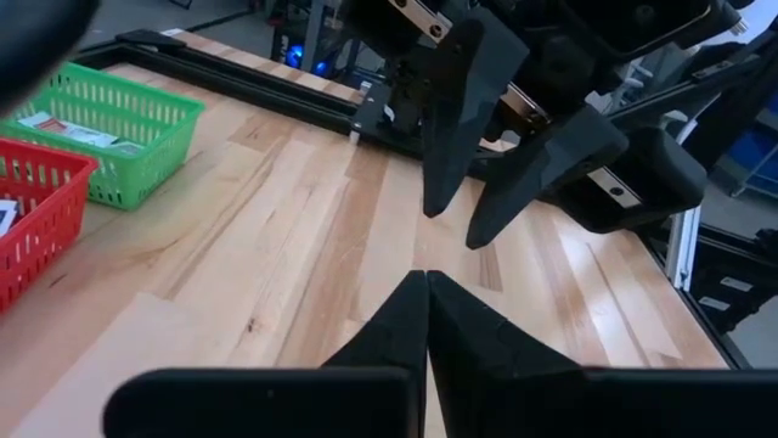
How far laterally do the gripper fingers have to travel to be aligned with the red basket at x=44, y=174, in centimetres? Round it. Should be 23 cm left.
How far forward along the approach axis does the red basket sit relative to the gripper's fingertips, in centimetres? Round it. Roughly 15 cm.
